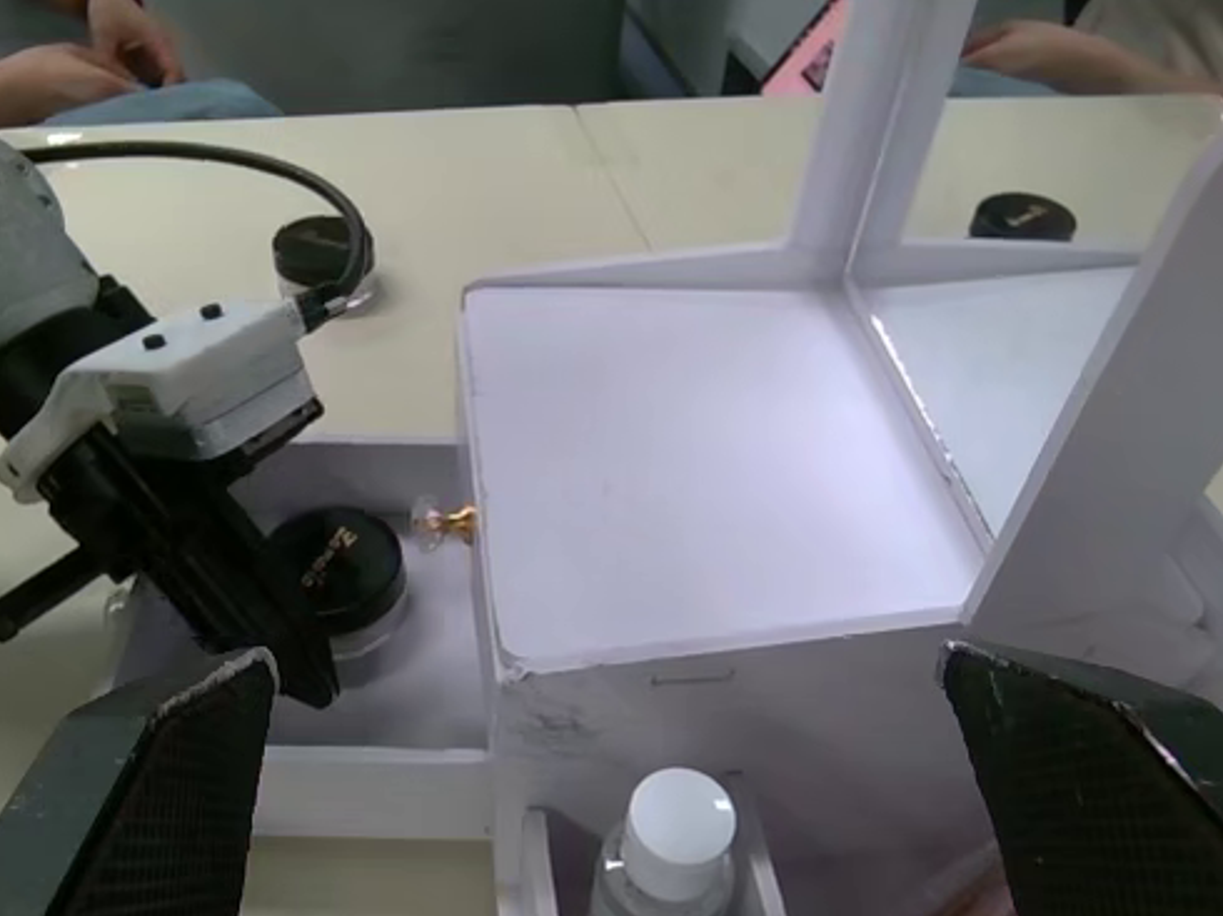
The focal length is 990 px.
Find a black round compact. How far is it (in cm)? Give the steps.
Location: (343, 552)
Opposite edges: (317, 510), (389, 638)
Size in pixels = √((389 - 317)² + (638 - 510)²) = 147 px
Real size ≈ 5.4 cm
Depth = focal length × real size / size in pixels = 990 × 5.4 / 147 = 36.4 cm
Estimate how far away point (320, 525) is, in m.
0.359
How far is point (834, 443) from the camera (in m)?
0.279
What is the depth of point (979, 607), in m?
0.225
